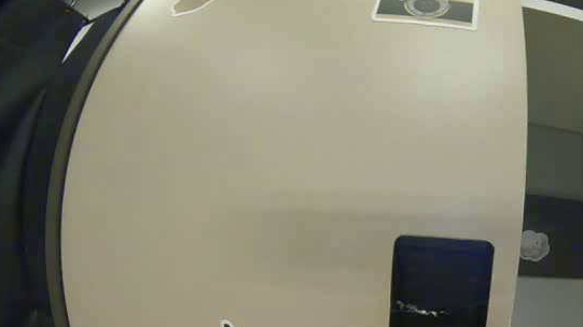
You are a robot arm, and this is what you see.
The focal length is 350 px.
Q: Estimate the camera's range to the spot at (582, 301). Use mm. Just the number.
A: 247
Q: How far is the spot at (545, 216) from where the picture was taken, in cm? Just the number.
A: 28.5
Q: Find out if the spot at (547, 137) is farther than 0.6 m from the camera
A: no
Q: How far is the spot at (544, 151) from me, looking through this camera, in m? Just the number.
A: 0.301
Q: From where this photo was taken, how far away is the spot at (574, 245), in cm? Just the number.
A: 26.7
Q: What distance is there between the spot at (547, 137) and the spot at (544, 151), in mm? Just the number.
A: 19
